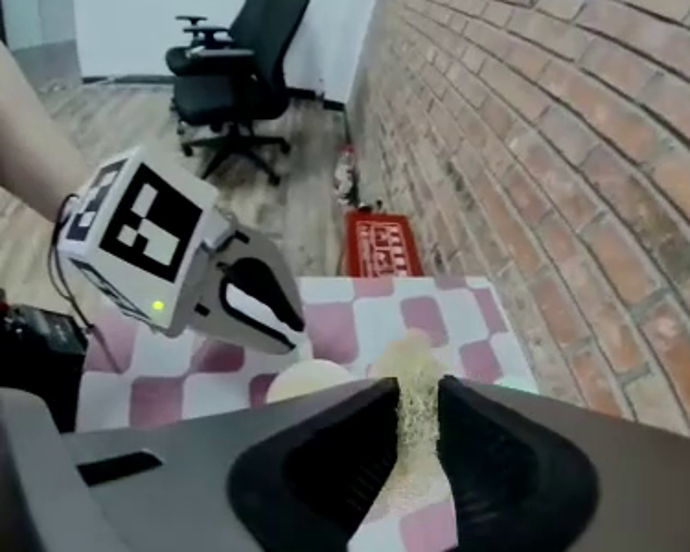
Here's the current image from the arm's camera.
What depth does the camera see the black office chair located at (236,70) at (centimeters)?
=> 114
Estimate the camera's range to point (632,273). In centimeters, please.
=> 21
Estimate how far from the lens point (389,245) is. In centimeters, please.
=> 78
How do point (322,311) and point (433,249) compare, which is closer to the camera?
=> point (322,311)
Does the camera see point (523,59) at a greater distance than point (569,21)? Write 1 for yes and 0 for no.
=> 1
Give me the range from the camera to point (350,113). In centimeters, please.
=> 206
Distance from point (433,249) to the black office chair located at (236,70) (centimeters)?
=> 127
